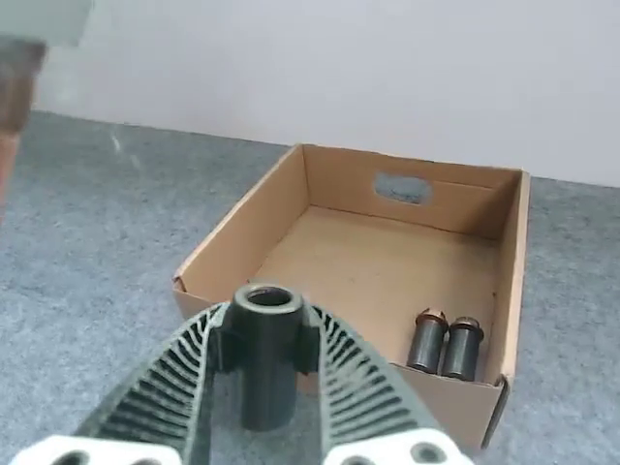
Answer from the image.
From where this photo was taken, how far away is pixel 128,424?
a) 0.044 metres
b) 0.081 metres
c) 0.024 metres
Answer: b)
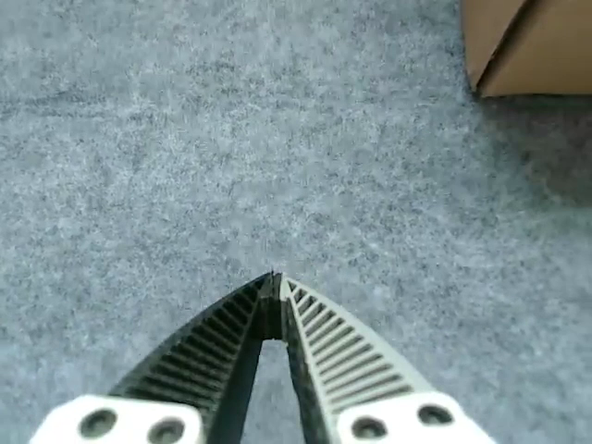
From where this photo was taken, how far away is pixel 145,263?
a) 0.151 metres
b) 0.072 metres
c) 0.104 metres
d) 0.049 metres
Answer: a)
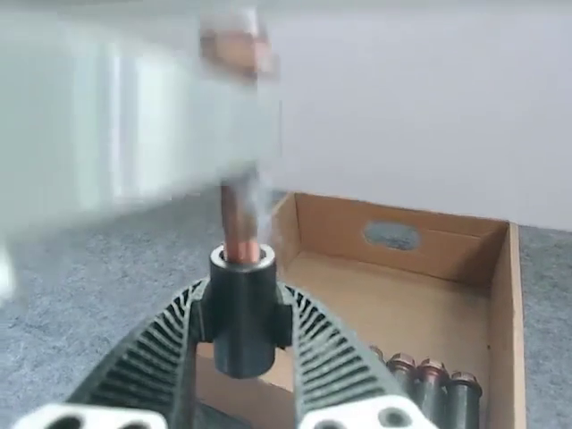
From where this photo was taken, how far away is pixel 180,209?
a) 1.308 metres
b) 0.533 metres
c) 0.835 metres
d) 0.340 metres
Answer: b)
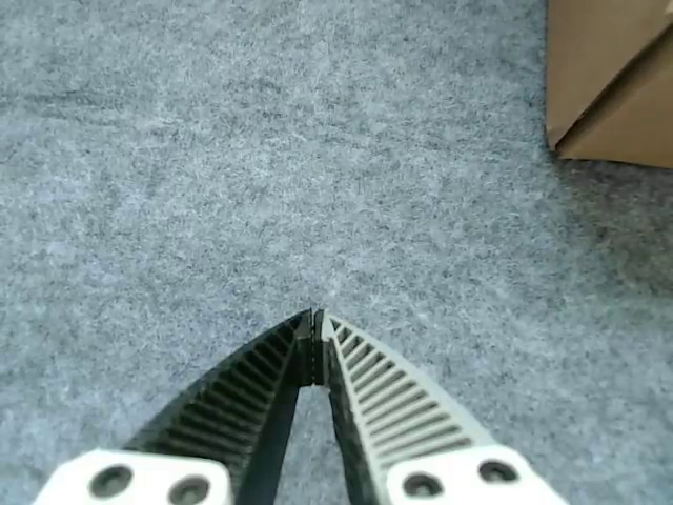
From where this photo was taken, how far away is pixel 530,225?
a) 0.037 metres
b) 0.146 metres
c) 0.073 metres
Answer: b)
